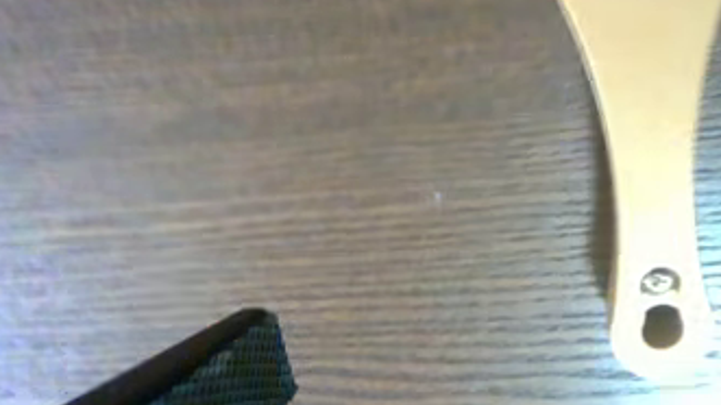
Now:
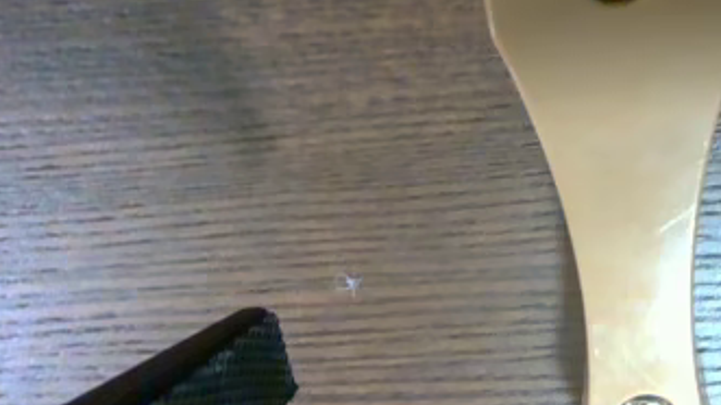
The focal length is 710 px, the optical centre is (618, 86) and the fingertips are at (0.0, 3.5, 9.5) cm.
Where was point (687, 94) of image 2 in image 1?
[689, 39]
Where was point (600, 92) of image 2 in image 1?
[632, 37]
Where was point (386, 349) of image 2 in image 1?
[461, 250]
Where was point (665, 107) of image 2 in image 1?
[675, 48]
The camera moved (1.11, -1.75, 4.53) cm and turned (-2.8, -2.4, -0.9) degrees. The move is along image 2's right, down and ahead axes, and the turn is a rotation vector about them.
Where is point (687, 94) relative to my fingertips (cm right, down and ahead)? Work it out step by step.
Same point in image 1: (689, 39)
Lens distortion: small
Corrected for the turn = (689, 39) rotated by (2.8, 2.4, 0.9) degrees = (721, 5)
Disparity in y = 5 - 94 = -89 px
Pixels from centre = 5 - 86 = -81 px
Depth = (focal length * move down - pixels from centre * move ahead) / disparity = (710 * (-1.75) - (-81) * 4.53) / (-89) = (-1242.5 - (-366.93)) / (-89) = -875.57 / (-89) = 9.8 cm
Right of the camera = (x - centre x) * depth / focal length = (687 - 618) * 9.8 / 710 = 1.0 cm
Down from the camera = (y - centre y) * depth / focal length = (94 - 86) * 9.8 / 710 = 0.1 cm
Offset = (right, down, depth) - fingertips = (1.0, 0.1, 9.8) - (0.0, 3.5, 9.5) = (1.0, -3.4, 0.3) cm
Between the fingers? no
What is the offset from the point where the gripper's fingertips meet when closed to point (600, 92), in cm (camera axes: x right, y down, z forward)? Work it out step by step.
Same point in image 1: (632, 37)
Lens distortion: small
Corrected for the turn = (632, 37) rotated by (2.8, 2.4, 0.9) degrees = (663, 2)
Disparity in y = 2 - 92 = -90 px
Pixels from centre = 2 - 86 = -84 px
Depth = (focal length * move down - pixels from centre * move ahead) / disparity = (710 * (-1.75) - (-84) * 4.53) / (-90) = (-1242.5 - (-380.52)) / (-90) = -861.98 / (-90) = 9.6 cm
Right of the camera = (x - centre x) * depth / focal length = (600 - 618) * 9.6 / 710 = -0.2 cm
Down from the camera = (y - centre y) * depth / focal length = (92 - 86) * 9.6 / 710 = 0.1 cm
Offset = (right, down, depth) - fingertips = (-0.2, 0.1, 9.6) - (0.0, 3.5, 9.5) = (-0.2, -3.4, 0.1) cm
Between the fingers? no
